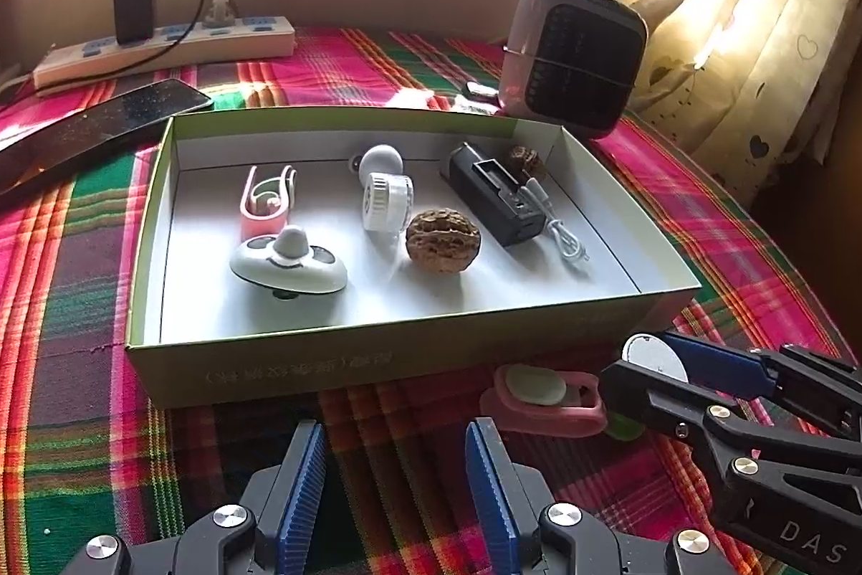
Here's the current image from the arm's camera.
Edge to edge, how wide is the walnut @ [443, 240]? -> Approximately 3 cm.
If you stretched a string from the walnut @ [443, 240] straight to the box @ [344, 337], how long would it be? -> ~7 cm
